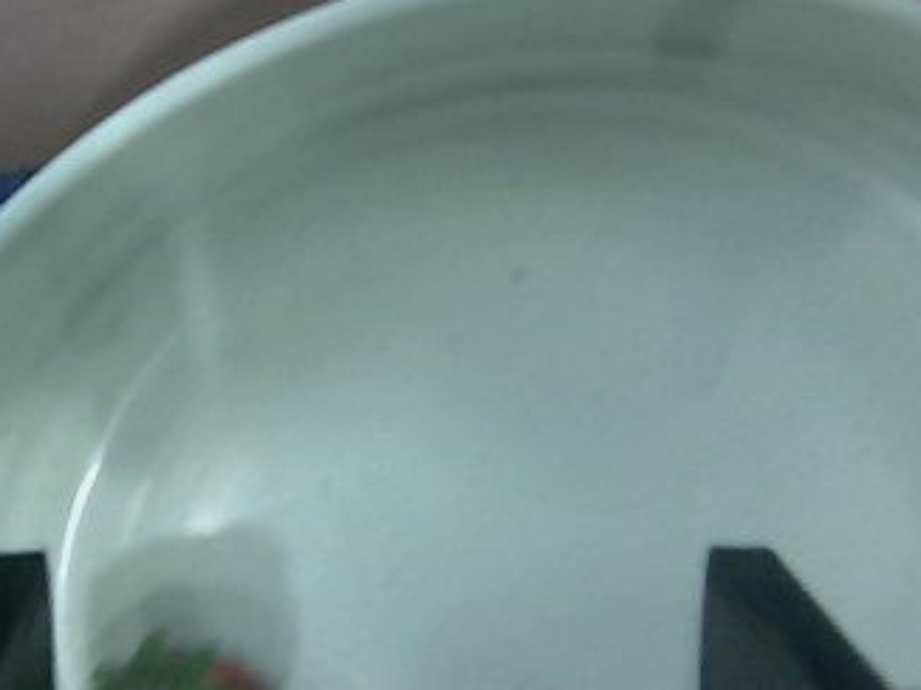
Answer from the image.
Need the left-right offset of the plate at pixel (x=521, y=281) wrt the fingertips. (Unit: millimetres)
19 millimeters to the right

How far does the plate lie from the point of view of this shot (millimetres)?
171 millimeters

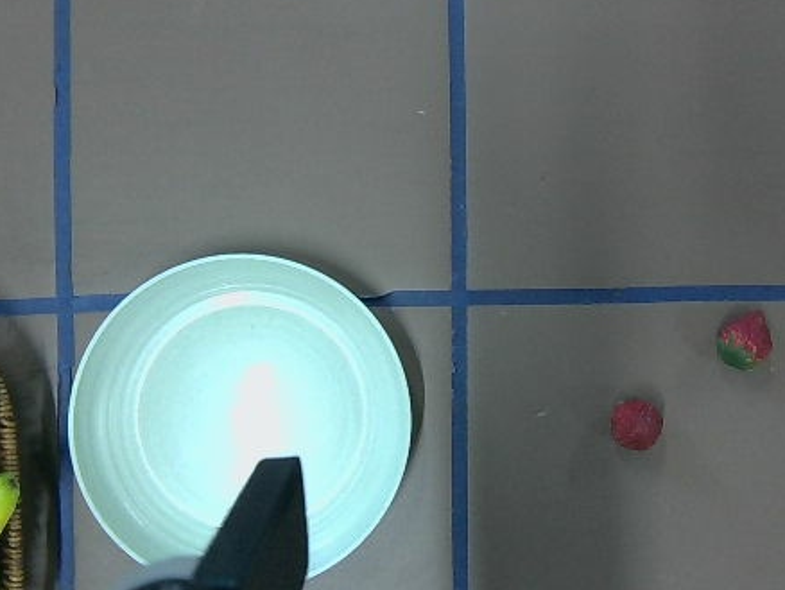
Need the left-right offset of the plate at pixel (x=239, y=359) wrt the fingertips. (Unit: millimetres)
172 millimeters to the left

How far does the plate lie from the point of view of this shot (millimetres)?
503 millimeters

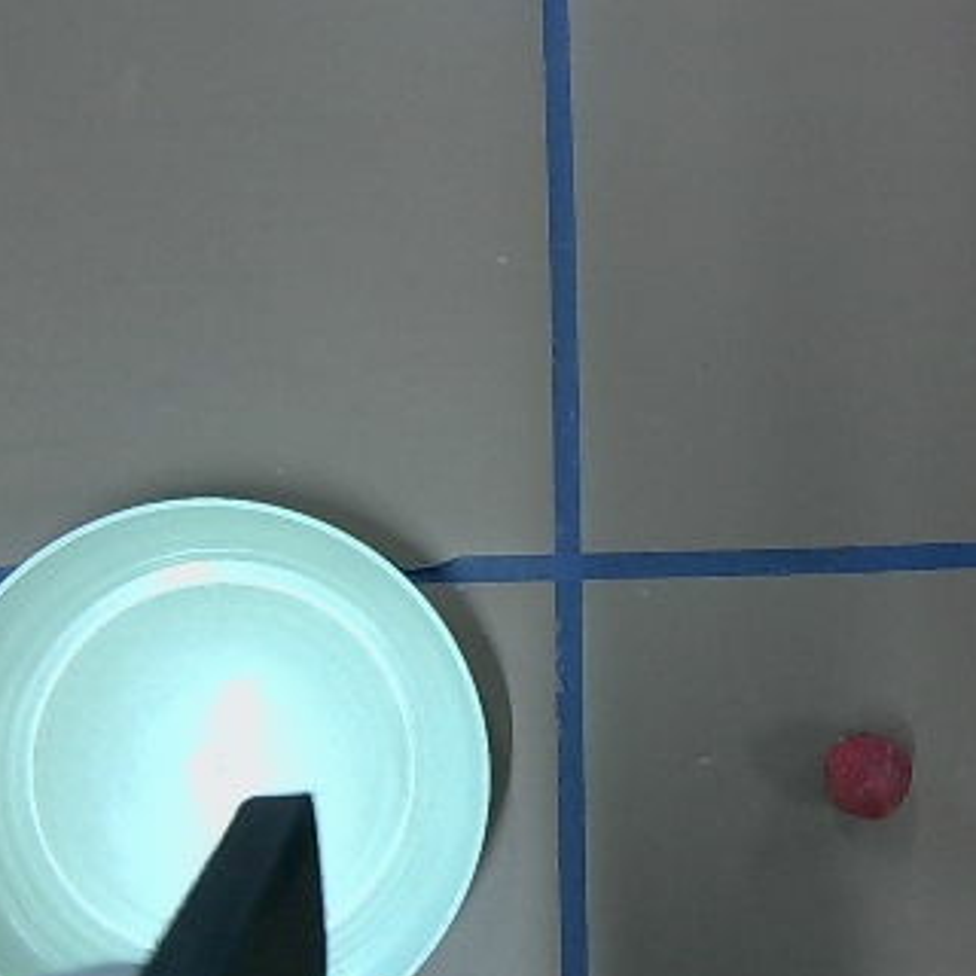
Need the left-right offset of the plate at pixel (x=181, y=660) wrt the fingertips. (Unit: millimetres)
185 millimeters to the left

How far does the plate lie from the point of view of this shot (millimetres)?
511 millimeters

